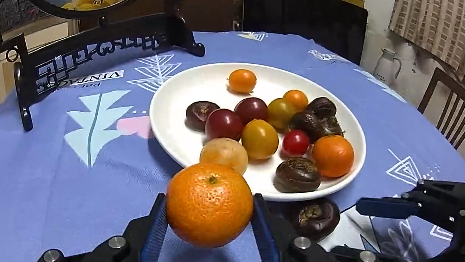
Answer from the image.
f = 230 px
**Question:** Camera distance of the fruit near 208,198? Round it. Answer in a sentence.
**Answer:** Along the camera's viewing axis, the fruit near 208,198 is 10 cm out.

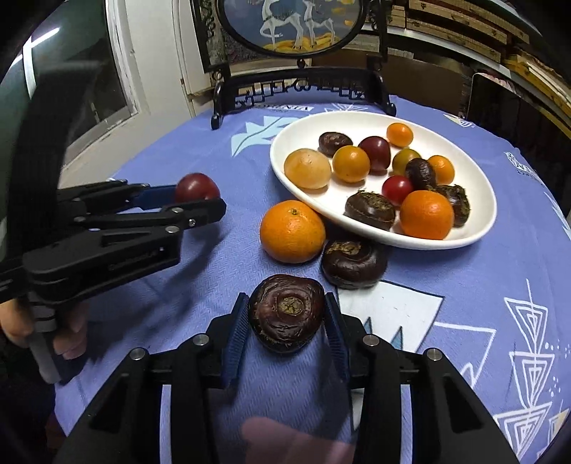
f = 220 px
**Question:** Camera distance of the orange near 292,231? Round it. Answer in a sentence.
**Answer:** Along the camera's viewing axis, the orange near 292,231 is 14 cm out.

